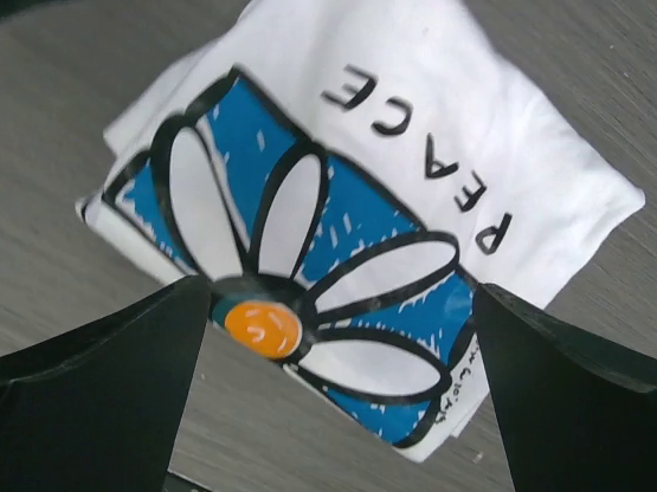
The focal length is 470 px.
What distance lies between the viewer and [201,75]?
220 millimetres

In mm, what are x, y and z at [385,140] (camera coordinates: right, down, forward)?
(30, -56, 242)

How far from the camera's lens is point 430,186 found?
25.1 cm

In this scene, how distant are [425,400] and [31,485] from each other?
213 millimetres

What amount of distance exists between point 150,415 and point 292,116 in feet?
0.54

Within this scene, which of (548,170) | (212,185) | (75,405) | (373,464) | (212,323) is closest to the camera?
(75,405)

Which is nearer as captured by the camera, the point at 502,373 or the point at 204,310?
the point at 502,373

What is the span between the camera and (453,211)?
0.26 metres

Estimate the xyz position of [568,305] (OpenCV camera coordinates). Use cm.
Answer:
(16.7, 4.1, 31.4)

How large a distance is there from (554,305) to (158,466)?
279 millimetres

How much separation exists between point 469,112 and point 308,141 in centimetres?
9.2

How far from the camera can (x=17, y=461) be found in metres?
0.07

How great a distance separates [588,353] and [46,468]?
94 mm

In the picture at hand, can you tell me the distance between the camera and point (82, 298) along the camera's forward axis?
10.02 inches

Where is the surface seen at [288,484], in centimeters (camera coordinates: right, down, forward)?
(-2.5, 14.7, 28.9)

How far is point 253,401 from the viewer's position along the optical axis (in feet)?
0.92

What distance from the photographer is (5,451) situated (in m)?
0.07

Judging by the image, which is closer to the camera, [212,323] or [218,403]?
[212,323]

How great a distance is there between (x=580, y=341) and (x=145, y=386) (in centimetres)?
9.5

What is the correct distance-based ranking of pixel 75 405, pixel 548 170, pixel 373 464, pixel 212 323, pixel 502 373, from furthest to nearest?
pixel 373 464, pixel 548 170, pixel 212 323, pixel 502 373, pixel 75 405

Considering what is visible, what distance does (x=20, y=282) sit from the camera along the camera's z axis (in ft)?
0.81

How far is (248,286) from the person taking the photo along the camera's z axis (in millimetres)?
229

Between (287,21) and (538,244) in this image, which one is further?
(538,244)
